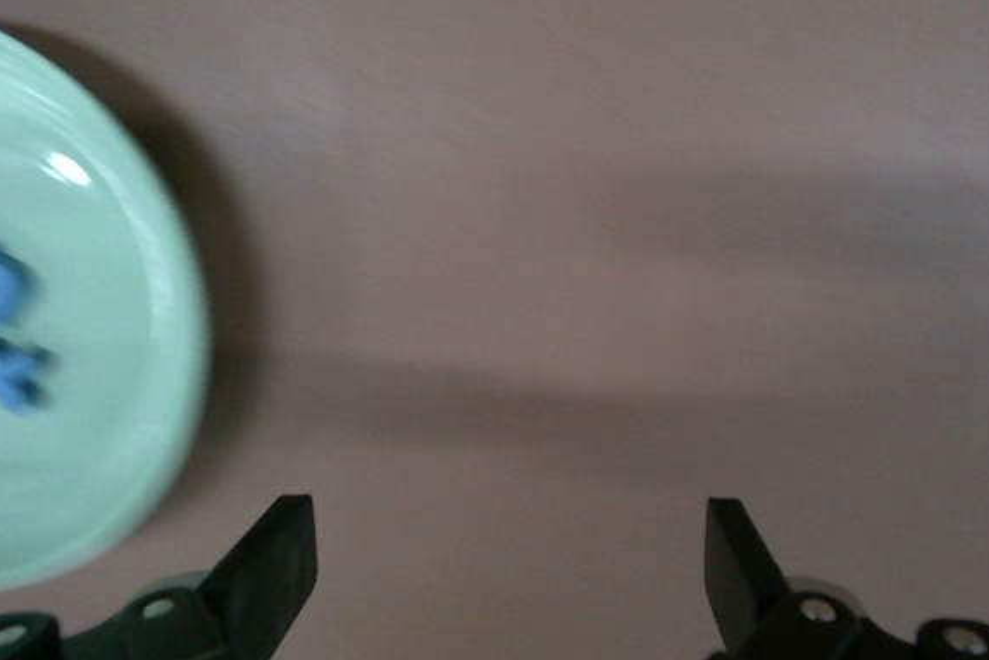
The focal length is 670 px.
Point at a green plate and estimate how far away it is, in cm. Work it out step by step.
Location: (88, 457)
Opposite edges: (101, 107), (101, 552)
Apparent size = 552 − 107 = 445 px
Real size ≈ 15.3 cm
Depth = focal length × real size ÷ apparent size = 670 × 15.3 ÷ 445 = 23.0 cm
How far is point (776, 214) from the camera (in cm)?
22.3
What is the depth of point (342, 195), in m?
0.23
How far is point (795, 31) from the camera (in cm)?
21.3
